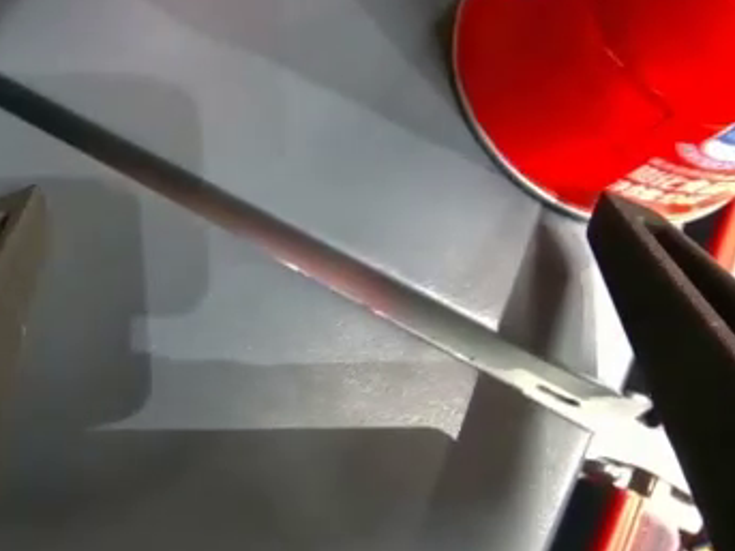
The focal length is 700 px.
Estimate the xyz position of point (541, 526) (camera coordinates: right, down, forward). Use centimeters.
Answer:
(3.2, 4.7, 14.0)

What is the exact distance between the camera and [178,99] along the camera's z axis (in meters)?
0.140

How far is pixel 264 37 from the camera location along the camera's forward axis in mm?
147

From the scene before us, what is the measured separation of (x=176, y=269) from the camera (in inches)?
5.28

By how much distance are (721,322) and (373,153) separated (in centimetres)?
7.0

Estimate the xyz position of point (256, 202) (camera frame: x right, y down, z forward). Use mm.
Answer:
(-22, -14, 138)

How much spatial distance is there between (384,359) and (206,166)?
51mm

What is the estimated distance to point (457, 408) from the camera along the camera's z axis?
0.460 ft

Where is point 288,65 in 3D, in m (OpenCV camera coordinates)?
(-0.017, -0.044, 0.146)

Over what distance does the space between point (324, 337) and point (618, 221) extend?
0.056 metres

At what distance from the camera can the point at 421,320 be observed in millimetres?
144

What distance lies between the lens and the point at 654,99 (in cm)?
11.3

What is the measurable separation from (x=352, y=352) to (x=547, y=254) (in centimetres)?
4.5

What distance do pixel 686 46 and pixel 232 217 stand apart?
3.22 inches

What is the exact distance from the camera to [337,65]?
0.149 m

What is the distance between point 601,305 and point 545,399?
0.073 feet

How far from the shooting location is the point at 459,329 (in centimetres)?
14.3

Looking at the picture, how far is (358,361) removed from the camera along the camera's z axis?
0.138 meters

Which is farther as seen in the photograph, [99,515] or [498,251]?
[498,251]
